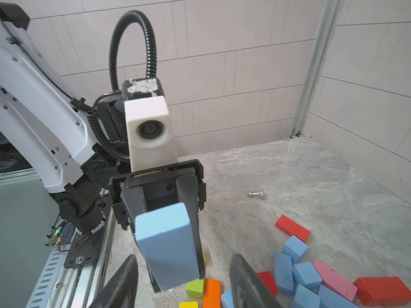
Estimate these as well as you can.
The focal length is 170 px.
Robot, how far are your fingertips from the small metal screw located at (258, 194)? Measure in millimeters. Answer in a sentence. From the fingertips, the distance to the small metal screw located at (258, 194) comes to 429 mm.
